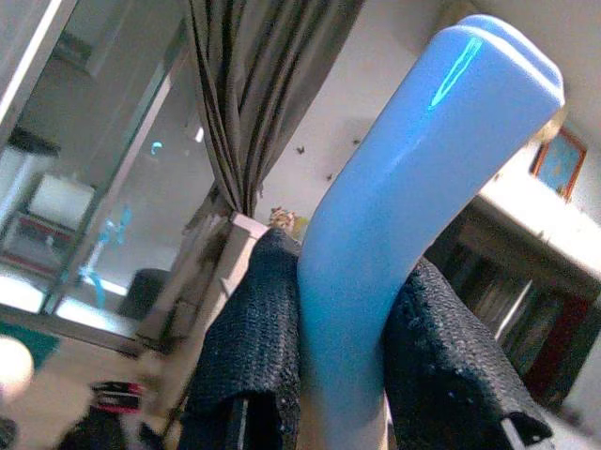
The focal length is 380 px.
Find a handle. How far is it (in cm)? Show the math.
Position in the image: (394, 216)
Opposite edges: (310, 398), (509, 26)
Apparent span = sqrt((509 - 310)**2 + (398 - 26)**2) = 422 px
Actual span ~ 7.9 cm
Depth = focal length * actual span / apparent span = 380 * 7.9 / 422 = 7.1 cm
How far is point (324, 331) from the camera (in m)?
0.07
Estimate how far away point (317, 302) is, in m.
0.07
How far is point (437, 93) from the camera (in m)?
0.07
